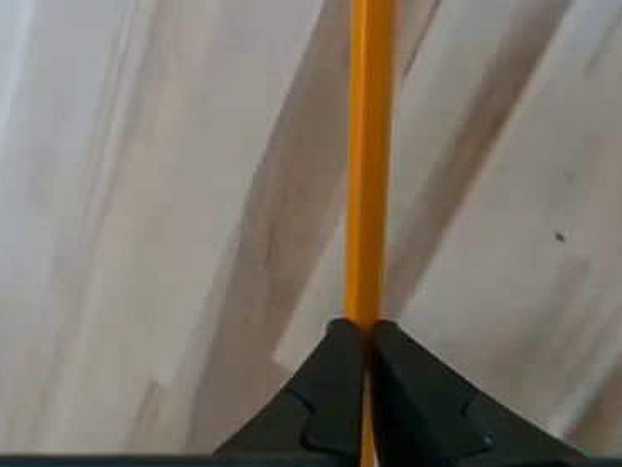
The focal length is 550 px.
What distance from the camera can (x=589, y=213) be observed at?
216 mm

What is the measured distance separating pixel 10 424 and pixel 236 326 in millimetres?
183

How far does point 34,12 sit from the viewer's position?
0.883ft

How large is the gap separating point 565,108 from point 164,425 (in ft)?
0.86

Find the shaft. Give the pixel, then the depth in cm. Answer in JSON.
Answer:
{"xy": [366, 307], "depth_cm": 10.2}

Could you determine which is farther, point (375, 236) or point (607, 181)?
point (607, 181)

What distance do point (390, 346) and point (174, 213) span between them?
0.665 feet

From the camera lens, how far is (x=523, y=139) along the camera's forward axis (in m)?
0.22

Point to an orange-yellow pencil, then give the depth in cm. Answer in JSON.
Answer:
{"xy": [369, 134], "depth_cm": 9.6}

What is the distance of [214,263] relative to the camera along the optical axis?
27.4 cm

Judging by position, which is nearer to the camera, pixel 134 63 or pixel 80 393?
pixel 134 63

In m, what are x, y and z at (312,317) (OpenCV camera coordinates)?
(0.001, 0.041, 0.266)

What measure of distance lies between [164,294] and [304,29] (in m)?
0.15

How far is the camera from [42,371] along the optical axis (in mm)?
327

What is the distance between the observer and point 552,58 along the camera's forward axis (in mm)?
208

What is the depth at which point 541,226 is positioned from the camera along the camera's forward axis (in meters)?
0.22

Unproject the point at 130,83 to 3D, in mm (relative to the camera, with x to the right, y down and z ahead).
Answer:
(-85, -71, 264)

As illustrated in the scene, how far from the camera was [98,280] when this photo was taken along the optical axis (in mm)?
298

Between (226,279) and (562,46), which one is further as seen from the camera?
(226,279)
